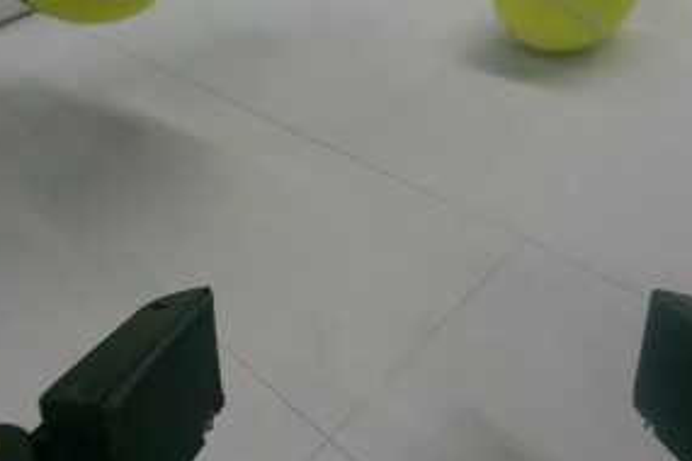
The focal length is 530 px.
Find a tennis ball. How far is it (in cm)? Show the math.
Location: (554, 25)
Edges: (506, 25), (617, 25)
Size in the image = 617 - 506 = 111 px
Actual size ≈ 4.7 cm
Distance = focal length * actual size / size in the image = 530 * 4.7 / 111 = 22.4 cm
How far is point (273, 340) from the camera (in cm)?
16.5
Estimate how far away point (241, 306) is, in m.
0.18
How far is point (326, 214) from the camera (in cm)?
20.0
